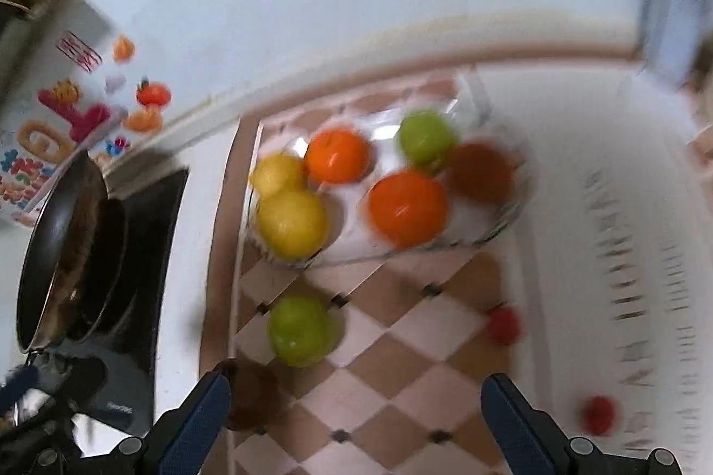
Would the gripper need to open wider for the small red fruit at [600, 410] than for the orange at [409, 203]? No.
If a banner gradually covered the image from the top down, which of the green apple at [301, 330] or the orange at [409, 203] would be hidden first? The orange.
Set down on a tray, which would leave less free space on it, the green apple or the small red fruit at [600, 410]? The green apple.
Turned a quarter turn counterclockwise, would the small red fruit at [600, 410] sit above the orange at [409, 203] in the picture? Yes.
With only leftward moves allowed in the camera's view, which of the orange at [409, 203] or the green apple should be moved to close the gap between them? The orange.
Would pulling the green apple toward the small red fruit at [600, 410] mean dragging it to the right in the image? Yes.
